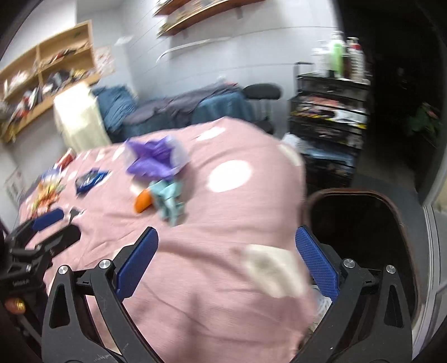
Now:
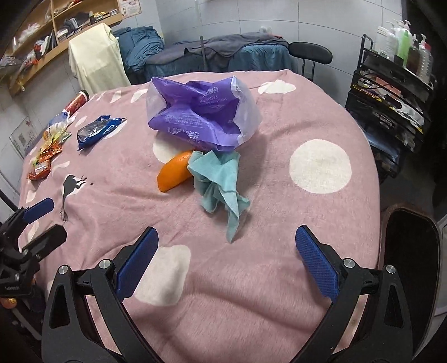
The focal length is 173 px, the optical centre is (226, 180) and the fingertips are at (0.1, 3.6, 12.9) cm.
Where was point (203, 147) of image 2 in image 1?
[158, 180]
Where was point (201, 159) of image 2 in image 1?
[155, 185]
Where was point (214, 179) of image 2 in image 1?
[161, 193]
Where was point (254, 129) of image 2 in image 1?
[183, 164]
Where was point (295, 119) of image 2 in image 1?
[216, 152]
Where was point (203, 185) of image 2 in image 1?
[158, 202]
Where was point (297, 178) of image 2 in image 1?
[212, 186]
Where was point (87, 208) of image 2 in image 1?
[88, 224]
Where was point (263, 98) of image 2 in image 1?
[198, 144]
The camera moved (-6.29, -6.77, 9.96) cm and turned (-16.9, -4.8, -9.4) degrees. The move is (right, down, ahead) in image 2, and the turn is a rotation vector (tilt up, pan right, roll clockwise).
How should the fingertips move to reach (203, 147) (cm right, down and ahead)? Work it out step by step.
Match in image 1: (158, 180)
Lens distortion: small
With the camera's turn undone = (158, 180) rotated by (16.9, 4.8, 9.4) degrees = (176, 118)
Disparity in y = 118 - 147 = -29 px
Pixels from centre = 118 - 180 = -62 px
Depth = (focal length * move down - pixels from centre * move ahead) / disparity = (173 * (-6.77) - (-62) * 9.96) / (-29) = (-1171.21 - (-617.52)) / (-29) = -553.69 / (-29) = 19.1 cm
Right of the camera = (x - centre x) * depth / focal length = (203 - 226) * 19.1 / 173 = -2.5 cm
Down from the camera = (y - centre y) * depth / focal length = (147 - 180) * 19.1 / 173 = -3.6 cm
Offset = (right, down, depth) - fingertips = (-2.5, -3.6, 19.1) - (0.1, 3.6, 12.9) = (-2.6, -7.2, 6.2) cm
Would the fingertips close on that exact spot? no
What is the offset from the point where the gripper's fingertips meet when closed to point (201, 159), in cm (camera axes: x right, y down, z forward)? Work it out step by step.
Match in image 1: (155, 185)
Lens distortion: small
With the camera's turn undone = (155, 185) rotated by (16.9, 4.8, 9.4) degrees = (173, 123)
Disparity in y = 123 - 159 = -36 px
Pixels from centre = 123 - 180 = -57 px
Depth = (focal length * move down - pixels from centre * move ahead) / disparity = (173 * (-6.77) - (-57) * 9.96) / (-36) = (-1171.21 - (-567.72)) / (-36) = -603.49 / (-36) = 16.8 cm
Right of the camera = (x - centre x) * depth / focal length = (201 - 226) * 16.8 / 173 = -2.4 cm
Down from the camera = (y - centre y) * depth / focal length = (159 - 180) * 16.8 / 173 = -2.0 cm
Offset = (right, down, depth) - fingertips = (-2.4, -2.0, 16.8) - (0.1, 3.6, 12.9) = (-2.5, -5.6, 3.9) cm
Would the fingertips close on that exact spot? no
